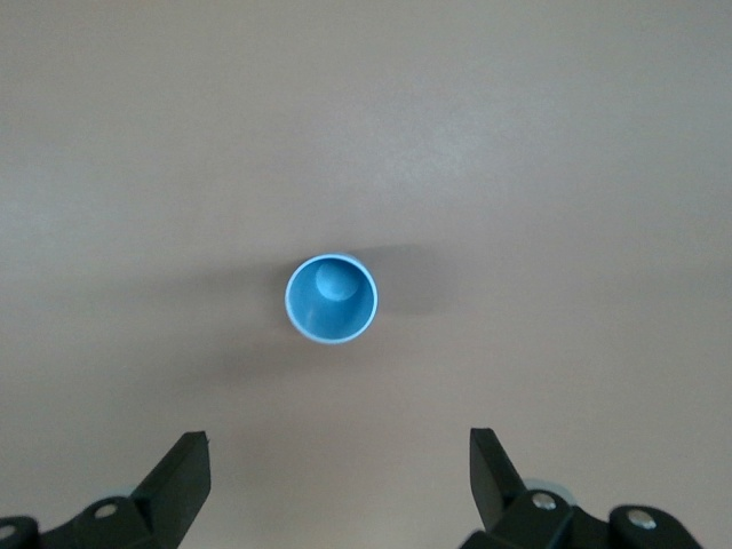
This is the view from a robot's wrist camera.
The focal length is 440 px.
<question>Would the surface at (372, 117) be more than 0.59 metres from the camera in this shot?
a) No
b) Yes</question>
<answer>a</answer>
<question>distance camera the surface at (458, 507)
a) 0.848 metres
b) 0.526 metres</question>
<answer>b</answer>
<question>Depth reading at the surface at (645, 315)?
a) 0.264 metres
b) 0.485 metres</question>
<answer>b</answer>
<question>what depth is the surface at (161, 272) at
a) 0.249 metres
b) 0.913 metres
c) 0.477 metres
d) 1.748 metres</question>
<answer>c</answer>
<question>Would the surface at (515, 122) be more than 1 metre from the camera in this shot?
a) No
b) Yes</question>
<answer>a</answer>
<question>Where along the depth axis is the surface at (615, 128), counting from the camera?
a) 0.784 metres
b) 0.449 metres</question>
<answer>b</answer>
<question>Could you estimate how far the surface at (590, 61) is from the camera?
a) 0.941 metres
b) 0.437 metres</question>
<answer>b</answer>
